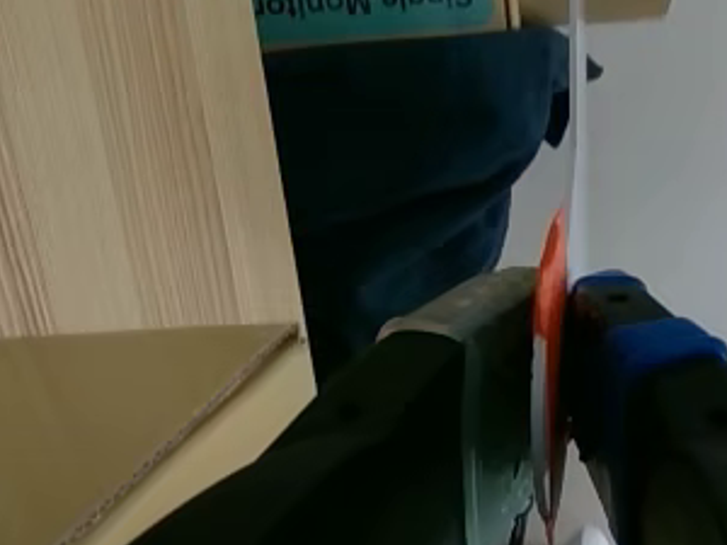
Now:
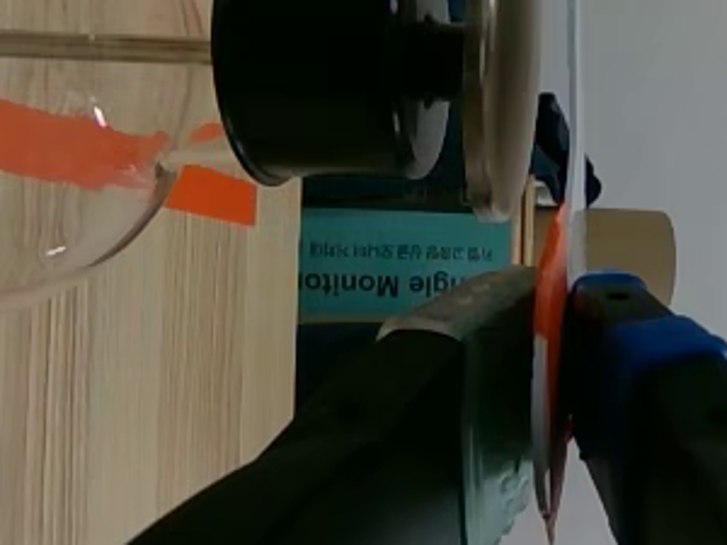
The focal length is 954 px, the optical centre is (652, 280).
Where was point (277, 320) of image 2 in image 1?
[235, 52]
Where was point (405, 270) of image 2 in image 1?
out of view
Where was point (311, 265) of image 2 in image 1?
out of view
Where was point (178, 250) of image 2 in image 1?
out of view
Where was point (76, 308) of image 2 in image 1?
out of view
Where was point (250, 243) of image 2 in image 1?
out of view
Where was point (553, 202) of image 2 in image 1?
out of view
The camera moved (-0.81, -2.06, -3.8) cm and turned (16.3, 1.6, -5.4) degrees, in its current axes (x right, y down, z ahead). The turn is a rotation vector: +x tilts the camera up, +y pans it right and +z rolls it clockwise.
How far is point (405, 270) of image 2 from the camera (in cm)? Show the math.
Same point in image 1: out of view, so can't triangulate
Depth by eye ≈ 58.1 cm
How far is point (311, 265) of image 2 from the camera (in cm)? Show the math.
Same point in image 1: out of view, so can't triangulate
Depth by eye ≈ 56.9 cm
